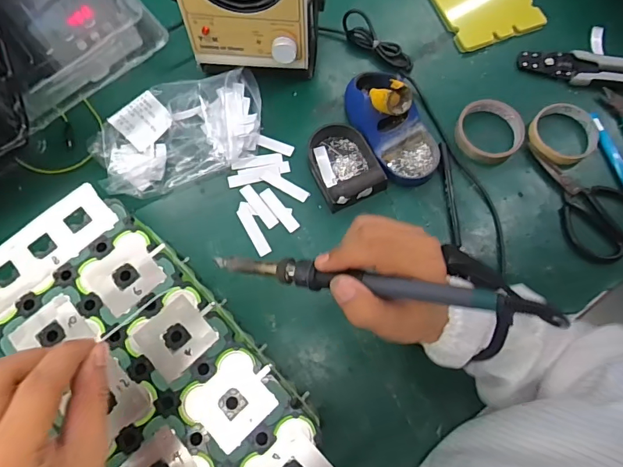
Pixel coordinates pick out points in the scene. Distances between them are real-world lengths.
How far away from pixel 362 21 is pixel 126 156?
35.1cm

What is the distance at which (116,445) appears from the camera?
34.0cm

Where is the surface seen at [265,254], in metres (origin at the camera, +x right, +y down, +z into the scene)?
(-0.053, 0.024, 0.522)

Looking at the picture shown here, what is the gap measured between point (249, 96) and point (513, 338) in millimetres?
419

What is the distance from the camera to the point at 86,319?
37.1 centimetres

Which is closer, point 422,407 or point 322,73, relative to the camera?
point 422,407

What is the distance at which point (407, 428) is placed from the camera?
0.462m

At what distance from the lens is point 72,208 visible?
1.316ft

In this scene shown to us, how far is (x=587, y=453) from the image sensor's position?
289 mm

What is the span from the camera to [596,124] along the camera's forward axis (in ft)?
1.743

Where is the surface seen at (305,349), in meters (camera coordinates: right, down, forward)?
(-0.006, 0.126, 0.486)

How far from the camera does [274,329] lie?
1.631ft

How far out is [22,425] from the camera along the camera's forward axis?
0.224 m

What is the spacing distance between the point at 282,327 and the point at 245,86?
0.306 metres

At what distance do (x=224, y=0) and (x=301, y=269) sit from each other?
1.101ft

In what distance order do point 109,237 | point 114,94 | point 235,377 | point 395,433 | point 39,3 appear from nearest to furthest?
1. point 235,377
2. point 109,237
3. point 395,433
4. point 39,3
5. point 114,94

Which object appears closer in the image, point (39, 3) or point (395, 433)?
point (395, 433)

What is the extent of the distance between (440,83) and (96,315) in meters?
0.490

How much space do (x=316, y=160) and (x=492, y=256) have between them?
0.244 meters

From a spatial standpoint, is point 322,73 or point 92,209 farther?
point 322,73

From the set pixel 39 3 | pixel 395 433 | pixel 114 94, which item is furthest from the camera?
pixel 114 94

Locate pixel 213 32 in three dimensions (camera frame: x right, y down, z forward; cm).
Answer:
(-11.3, -23.4, 50.8)

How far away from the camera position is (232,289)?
513 millimetres
